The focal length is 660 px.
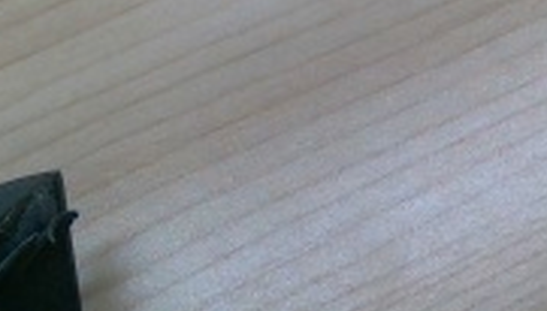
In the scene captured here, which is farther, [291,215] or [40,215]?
[291,215]

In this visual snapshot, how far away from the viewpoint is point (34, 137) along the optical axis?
0.115 meters

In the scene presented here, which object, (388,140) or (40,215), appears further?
(388,140)

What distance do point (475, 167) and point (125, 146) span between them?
0.059 metres

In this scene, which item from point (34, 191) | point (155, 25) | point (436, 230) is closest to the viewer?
point (34, 191)

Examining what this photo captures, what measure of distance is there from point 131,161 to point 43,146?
0.051ft

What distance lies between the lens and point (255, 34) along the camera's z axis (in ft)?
0.398

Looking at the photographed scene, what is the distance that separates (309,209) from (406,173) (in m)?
0.017

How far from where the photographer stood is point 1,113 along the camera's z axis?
11.8cm

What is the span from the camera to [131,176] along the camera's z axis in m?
0.110

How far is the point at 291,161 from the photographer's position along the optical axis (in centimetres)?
10.9

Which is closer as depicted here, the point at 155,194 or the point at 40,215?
the point at 40,215

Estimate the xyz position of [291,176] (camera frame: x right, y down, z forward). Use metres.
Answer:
(0.003, 0.004, 0.108)

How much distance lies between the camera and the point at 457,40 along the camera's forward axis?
0.385ft

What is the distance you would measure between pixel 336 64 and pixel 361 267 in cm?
3.7

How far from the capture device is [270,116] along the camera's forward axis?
11.3 centimetres

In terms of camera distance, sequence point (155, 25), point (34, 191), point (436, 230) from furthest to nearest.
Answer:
1. point (155, 25)
2. point (436, 230)
3. point (34, 191)

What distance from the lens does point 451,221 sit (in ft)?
0.336

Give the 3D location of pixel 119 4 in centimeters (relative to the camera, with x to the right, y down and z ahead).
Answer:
(-2.8, -2.8, 12.7)

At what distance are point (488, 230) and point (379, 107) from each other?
2.8cm

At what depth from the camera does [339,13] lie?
0.122 m

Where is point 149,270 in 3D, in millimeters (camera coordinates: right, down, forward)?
(-19, 18, 103)
